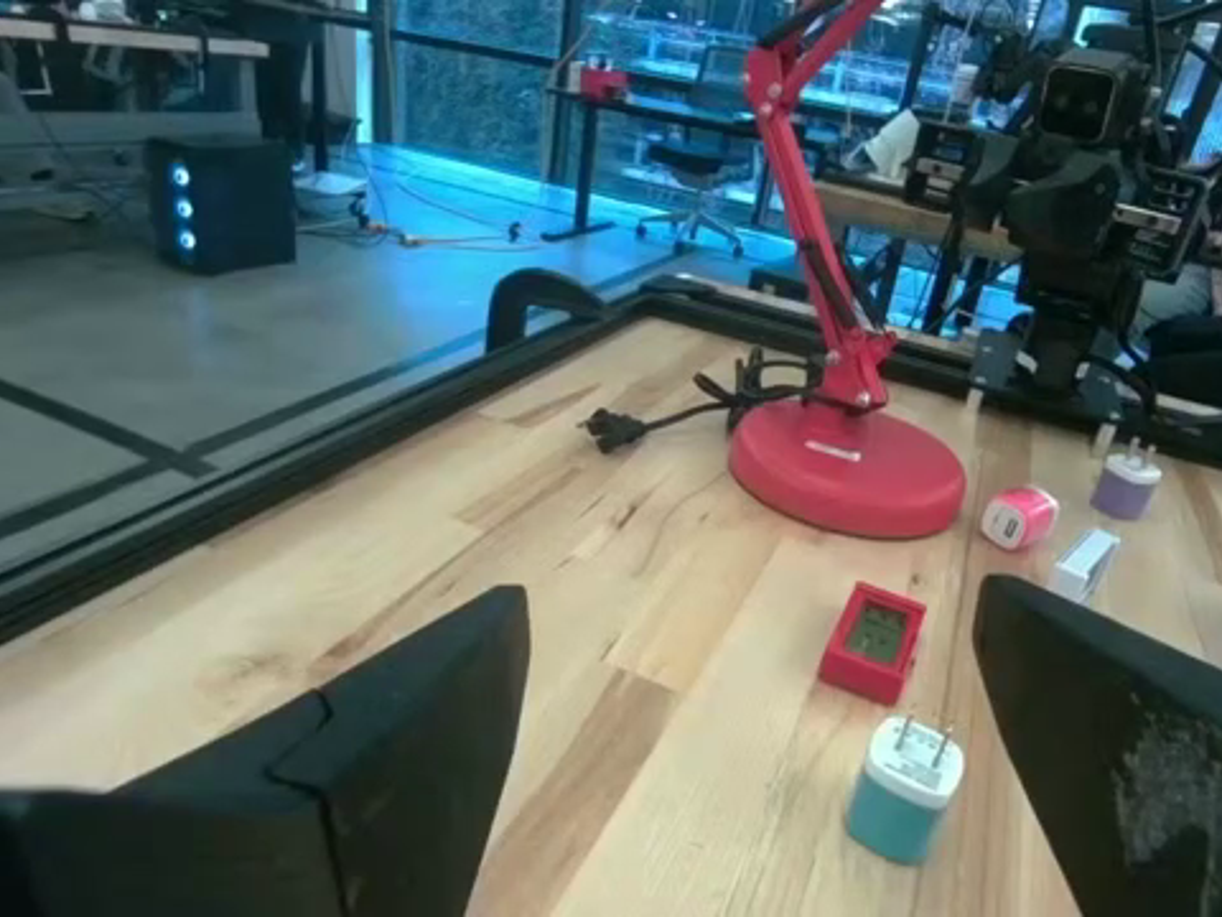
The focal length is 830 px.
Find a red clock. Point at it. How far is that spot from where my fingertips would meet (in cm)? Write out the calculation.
Where the fingertips would meet: pixel (764, 611), depth ≈ 11.0 cm
Red clock: pixel (866, 663), depth ≈ 34.3 cm
Ahead = object depth - fingertip depth = 34.3 - 11.0 = 23.3 cm
Right of the fingertips ≈ 6.4 cm
Down from the fingertips ≈ 6.2 cm
Straight-line distance = √(ahead² + right² + down²) = √(23.3² + 6.4² + 6.2²) = 24.9 cm
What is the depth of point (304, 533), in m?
0.39
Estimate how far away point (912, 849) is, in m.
0.27
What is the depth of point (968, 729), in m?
0.34
